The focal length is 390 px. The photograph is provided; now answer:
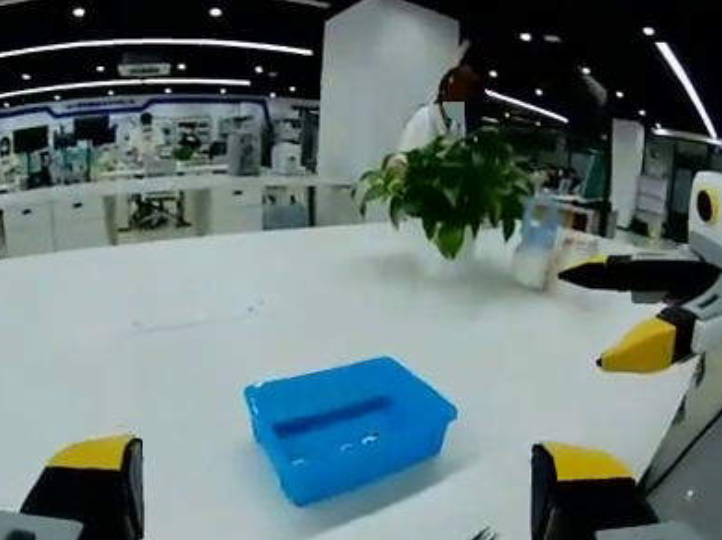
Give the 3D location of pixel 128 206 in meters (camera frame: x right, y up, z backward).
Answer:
(-2.822, 0.758, -4.098)

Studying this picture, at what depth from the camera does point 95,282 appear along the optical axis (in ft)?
2.243

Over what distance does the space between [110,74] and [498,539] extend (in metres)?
6.284

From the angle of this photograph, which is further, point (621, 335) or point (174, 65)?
point (174, 65)

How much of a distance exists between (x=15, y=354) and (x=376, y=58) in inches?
115.62

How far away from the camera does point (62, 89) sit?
4.045 m

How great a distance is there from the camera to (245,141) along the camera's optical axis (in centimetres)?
314.6

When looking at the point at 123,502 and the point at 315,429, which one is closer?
the point at 123,502

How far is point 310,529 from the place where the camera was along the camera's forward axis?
255 mm

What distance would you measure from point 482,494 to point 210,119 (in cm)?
609.9

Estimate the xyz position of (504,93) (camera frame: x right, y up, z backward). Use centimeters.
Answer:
(188.9, 226.4, -444.7)

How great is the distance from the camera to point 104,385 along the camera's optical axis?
385 mm

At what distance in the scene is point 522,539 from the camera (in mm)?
241

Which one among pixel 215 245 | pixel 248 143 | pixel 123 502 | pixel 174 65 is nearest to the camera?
pixel 123 502

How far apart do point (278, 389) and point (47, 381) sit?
1.033 ft

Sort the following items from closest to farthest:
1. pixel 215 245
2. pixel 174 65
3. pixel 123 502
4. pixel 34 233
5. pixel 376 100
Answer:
pixel 123 502 → pixel 215 245 → pixel 34 233 → pixel 376 100 → pixel 174 65

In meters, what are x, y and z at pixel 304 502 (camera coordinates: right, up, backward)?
(-0.044, -0.191, -0.277)

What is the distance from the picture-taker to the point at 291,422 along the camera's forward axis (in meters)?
0.374

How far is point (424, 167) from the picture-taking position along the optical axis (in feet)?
2.623

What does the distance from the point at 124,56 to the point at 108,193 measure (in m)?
3.486

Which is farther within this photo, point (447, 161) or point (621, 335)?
point (447, 161)

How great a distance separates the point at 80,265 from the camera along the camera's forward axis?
30.41 inches

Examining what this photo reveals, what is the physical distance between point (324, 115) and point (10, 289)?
322.5cm
